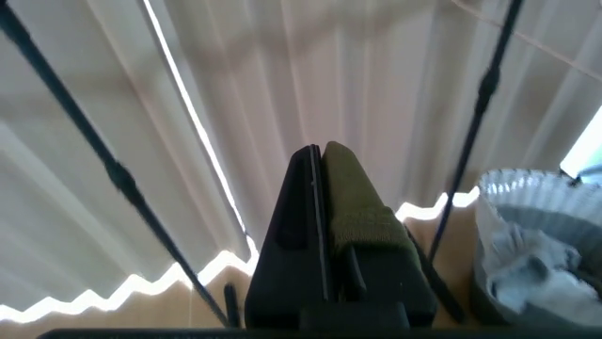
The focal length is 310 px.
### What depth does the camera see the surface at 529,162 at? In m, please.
1.248 metres

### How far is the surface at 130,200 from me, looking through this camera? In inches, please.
21.6 inches

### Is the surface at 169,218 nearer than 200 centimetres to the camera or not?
yep

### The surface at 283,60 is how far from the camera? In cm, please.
72.8 centimetres

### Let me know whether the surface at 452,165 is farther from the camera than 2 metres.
nope

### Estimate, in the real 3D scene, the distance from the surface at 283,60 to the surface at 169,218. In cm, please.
63.9 centimetres

